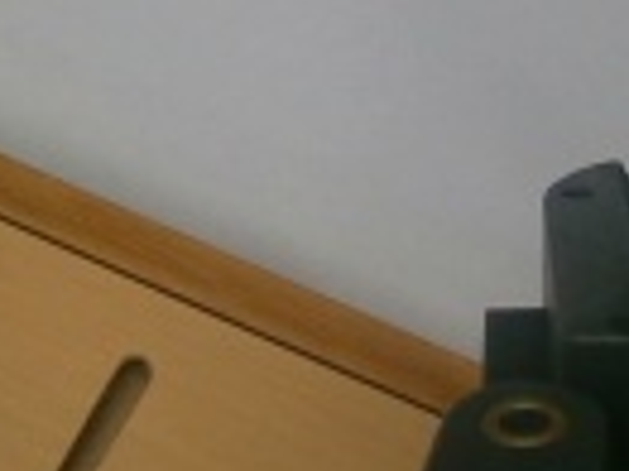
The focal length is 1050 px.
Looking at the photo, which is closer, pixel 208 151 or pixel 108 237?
pixel 108 237

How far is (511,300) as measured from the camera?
176 millimetres

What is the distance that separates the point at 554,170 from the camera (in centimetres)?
18.2

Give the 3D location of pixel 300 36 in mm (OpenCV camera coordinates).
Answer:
(-2, -38, 201)

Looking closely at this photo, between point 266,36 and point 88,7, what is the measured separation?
35 millimetres

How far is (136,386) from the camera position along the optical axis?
0.542ft

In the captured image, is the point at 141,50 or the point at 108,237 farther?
the point at 141,50

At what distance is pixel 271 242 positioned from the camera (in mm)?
187

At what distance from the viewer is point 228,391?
0.16 m

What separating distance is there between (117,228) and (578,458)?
11.8 centimetres

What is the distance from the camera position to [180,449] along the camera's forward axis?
0.520 feet

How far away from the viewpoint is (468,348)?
17.4cm

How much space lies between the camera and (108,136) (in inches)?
7.89

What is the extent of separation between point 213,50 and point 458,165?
0.05 meters

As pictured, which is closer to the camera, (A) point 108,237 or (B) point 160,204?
(A) point 108,237

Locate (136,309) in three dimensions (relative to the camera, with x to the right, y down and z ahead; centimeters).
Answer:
(-2.6, 1.1, 16.8)

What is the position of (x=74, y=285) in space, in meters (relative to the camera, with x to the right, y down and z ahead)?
(-0.035, 0.007, 0.171)

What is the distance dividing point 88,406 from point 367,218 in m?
0.05

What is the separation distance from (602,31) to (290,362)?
0.09m

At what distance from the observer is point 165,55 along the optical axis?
0.20 m

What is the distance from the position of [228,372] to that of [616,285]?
0.09 meters
